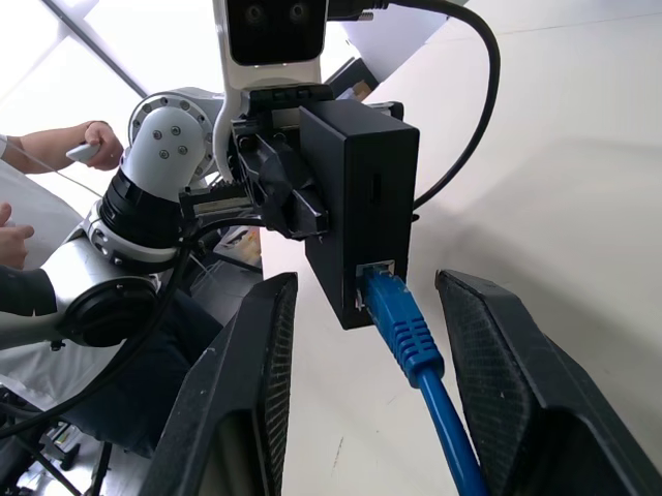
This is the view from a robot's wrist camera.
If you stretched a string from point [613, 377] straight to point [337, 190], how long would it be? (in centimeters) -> Approximately 13.3 centimeters
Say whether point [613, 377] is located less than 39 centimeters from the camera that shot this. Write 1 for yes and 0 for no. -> 1
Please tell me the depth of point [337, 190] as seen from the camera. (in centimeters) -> Approximately 11.0 centimeters
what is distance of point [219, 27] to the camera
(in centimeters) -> Approximately 15.2 centimeters
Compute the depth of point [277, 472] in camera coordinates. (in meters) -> Approximately 0.069 meters
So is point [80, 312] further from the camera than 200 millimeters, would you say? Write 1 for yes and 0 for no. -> 1
